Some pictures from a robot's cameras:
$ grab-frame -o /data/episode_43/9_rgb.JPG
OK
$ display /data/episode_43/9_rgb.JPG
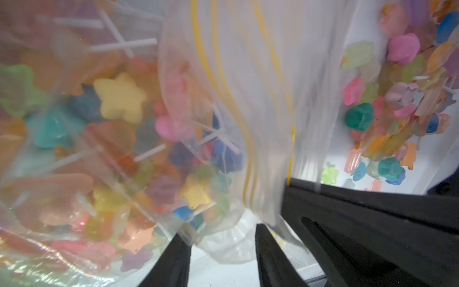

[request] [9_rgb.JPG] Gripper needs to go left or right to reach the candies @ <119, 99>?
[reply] left
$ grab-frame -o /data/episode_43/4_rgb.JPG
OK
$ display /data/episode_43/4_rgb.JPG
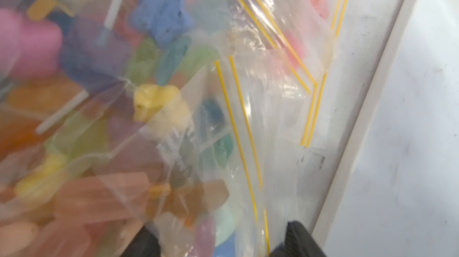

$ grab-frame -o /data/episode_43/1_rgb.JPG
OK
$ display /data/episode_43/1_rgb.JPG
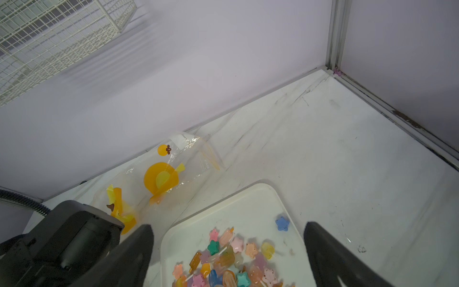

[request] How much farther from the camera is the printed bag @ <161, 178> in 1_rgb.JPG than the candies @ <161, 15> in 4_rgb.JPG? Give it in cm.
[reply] 31.4
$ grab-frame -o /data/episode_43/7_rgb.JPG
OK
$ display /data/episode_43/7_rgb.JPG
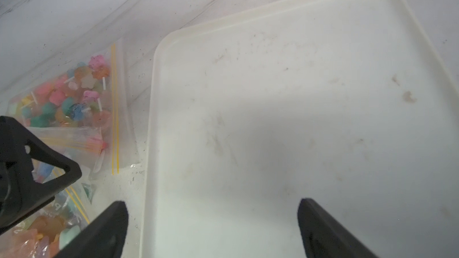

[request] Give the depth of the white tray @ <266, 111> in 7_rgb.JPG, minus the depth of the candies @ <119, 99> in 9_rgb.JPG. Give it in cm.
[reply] 11.6
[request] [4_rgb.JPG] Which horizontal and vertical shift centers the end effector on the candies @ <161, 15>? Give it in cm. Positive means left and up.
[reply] [+2.5, +6.9]
